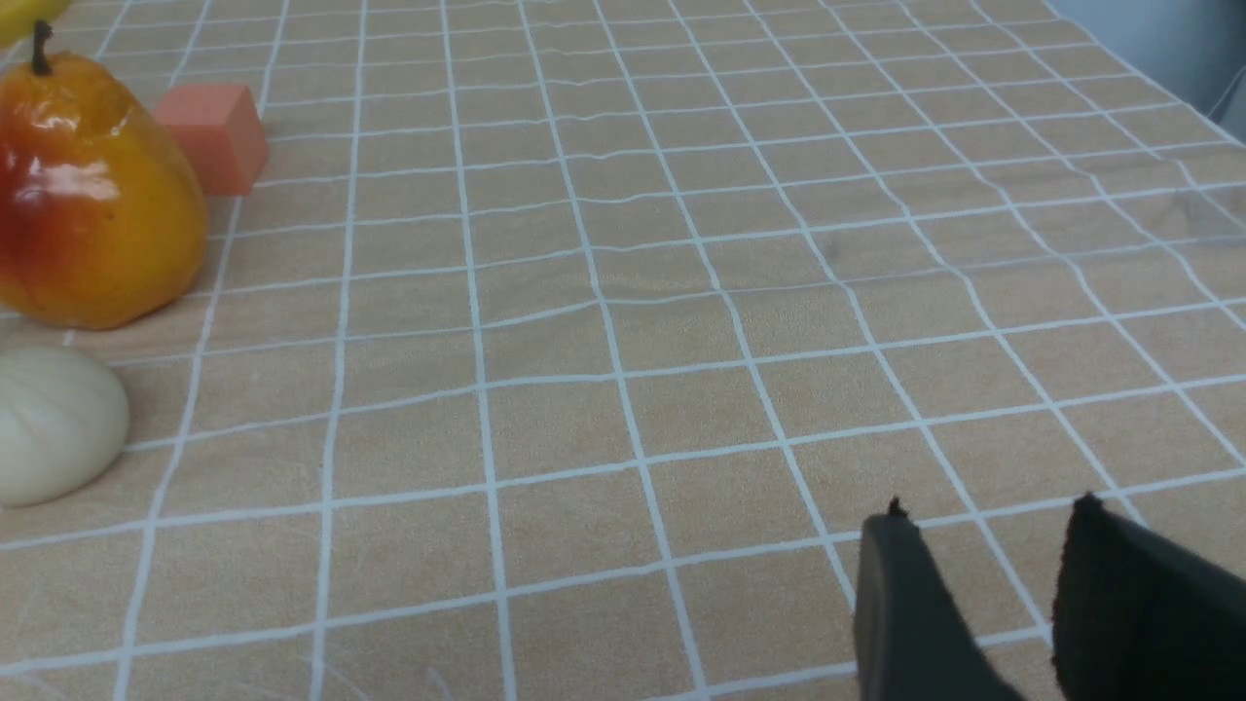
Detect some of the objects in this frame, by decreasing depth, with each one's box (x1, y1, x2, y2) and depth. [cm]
pink block: [153, 84, 269, 196], 37.3 cm
yellow object: [0, 20, 208, 330], 29.2 cm
white egg: [0, 346, 129, 508], 25.6 cm

